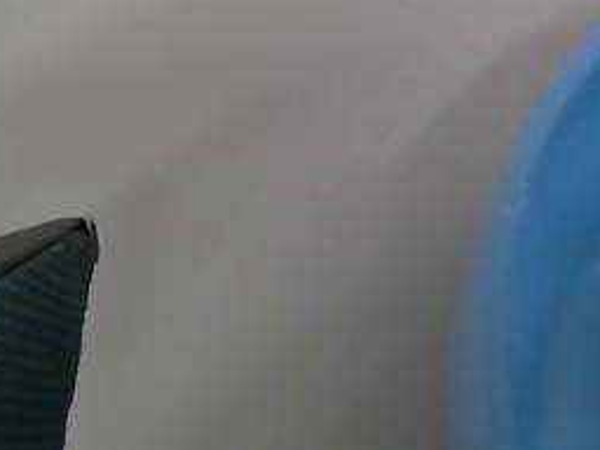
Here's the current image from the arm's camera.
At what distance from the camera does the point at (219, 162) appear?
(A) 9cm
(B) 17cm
B
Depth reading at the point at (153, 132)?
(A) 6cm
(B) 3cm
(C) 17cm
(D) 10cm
C
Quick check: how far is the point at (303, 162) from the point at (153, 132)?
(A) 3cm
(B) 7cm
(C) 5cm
A
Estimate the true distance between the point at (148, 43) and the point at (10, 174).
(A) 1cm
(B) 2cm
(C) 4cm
C
